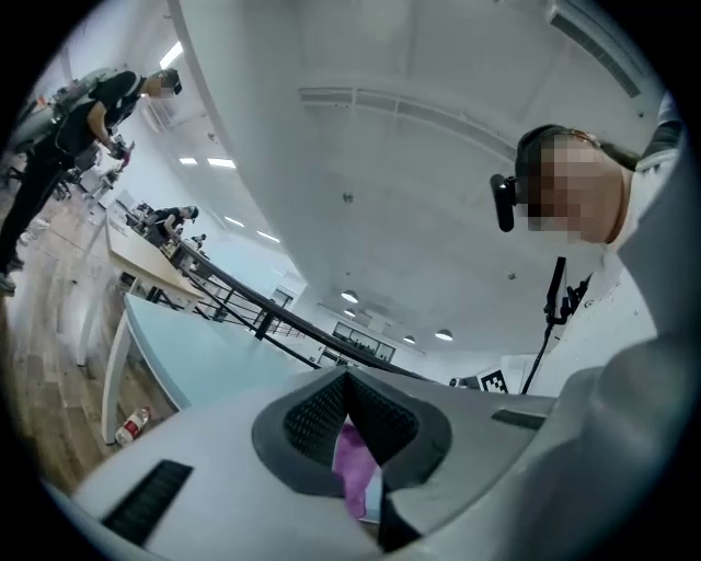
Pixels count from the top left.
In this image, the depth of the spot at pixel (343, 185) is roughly 2.97 metres.
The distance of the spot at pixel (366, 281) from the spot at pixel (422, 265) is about 2.00 metres.
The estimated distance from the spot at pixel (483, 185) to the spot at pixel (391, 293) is 3.93 metres.
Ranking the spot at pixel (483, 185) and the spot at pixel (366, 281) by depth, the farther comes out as the spot at pixel (366, 281).
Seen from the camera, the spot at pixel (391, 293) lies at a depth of 5.27 metres.
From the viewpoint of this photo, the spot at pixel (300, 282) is 6.10 metres away.
